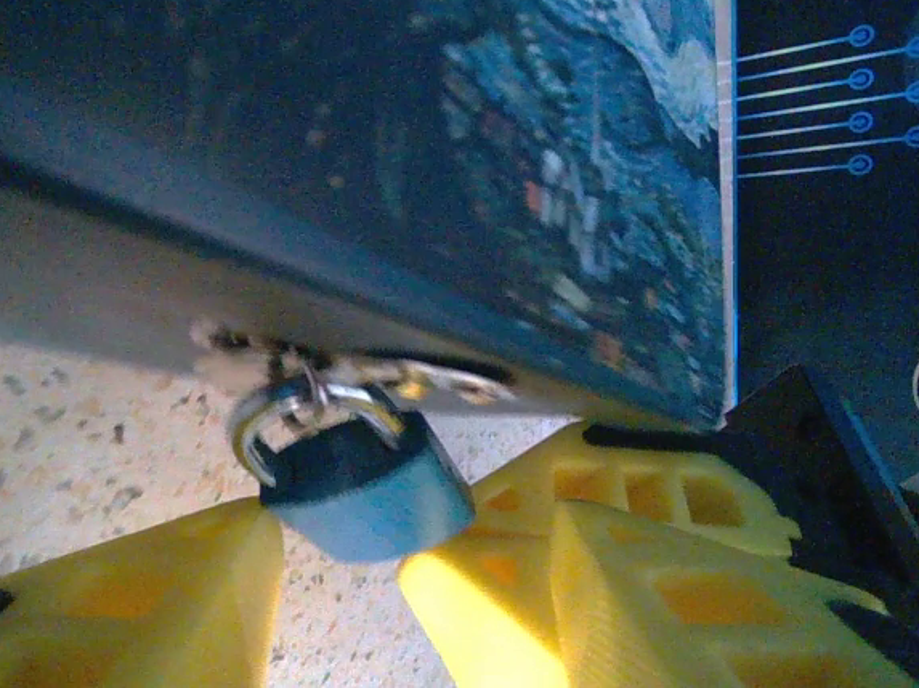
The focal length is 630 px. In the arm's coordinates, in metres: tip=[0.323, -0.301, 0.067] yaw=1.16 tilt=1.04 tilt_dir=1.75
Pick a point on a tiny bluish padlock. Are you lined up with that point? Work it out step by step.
Tiny bluish padlock: at (356, 481)
Spot straight below the gripper: (197, 477)
Error right in the image ≈ -0.017 m, ignoring height (the point only appears right of the landing spot because of the viewpoint)
Error up in the image ≈ 0.011 m
Image right, in the arm's axes = (cos(yaw), sin(yaw)) = (cos(1.16), sin(1.16)) = (0.399, 0.917)
Image up, in the arm's axes = (-sin(yaw), cos(yaw)) = (-0.917, 0.399)
Move = error right × image right + error up × image up = -0.017 × (0.399, 0.917) + 0.011 × (-0.917, 0.399) = (-0.017, -0.011) m
New position = tip + move = (0.323, -0.301) + (-0.017, -0.011) = (0.306, -0.312) m
Distance to move = √((-0.017)² + (-0.011)²) = 0.02025 m
Lined up (within 0.02 m)? 0.02025 ≥ 0.02, so no
